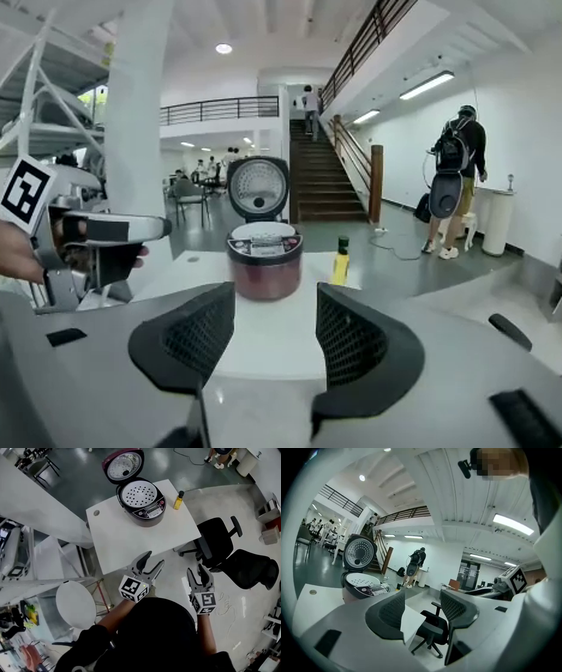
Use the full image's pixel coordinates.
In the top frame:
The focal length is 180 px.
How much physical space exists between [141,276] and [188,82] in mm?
6699

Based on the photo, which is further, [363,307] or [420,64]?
[420,64]

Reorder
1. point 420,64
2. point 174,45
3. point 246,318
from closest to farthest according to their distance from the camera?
point 246,318 < point 420,64 < point 174,45

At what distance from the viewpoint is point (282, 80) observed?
16.342 feet

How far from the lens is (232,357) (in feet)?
1.260

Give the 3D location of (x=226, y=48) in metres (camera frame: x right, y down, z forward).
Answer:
(-1.693, -5.457, 3.947)

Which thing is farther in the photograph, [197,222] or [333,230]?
[197,222]

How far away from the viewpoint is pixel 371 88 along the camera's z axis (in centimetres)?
255.5

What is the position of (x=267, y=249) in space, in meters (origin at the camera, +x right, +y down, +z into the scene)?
(-0.036, 0.070, 0.485)

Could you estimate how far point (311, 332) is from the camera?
461 mm

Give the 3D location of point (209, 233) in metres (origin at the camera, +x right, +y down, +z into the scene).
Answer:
(-1.106, 0.158, 2.713)

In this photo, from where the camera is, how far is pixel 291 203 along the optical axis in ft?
9.145

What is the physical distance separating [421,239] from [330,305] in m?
2.807

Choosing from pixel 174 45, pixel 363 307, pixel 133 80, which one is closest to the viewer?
pixel 363 307

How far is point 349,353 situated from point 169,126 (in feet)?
24.076

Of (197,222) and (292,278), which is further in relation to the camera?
(197,222)

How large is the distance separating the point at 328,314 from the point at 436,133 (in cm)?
382.4

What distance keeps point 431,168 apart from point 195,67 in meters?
7.258

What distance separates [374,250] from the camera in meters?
2.017

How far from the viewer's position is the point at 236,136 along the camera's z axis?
5.556 meters

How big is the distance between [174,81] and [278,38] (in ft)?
12.715

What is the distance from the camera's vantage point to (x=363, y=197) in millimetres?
3266

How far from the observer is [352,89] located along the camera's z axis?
9.674ft
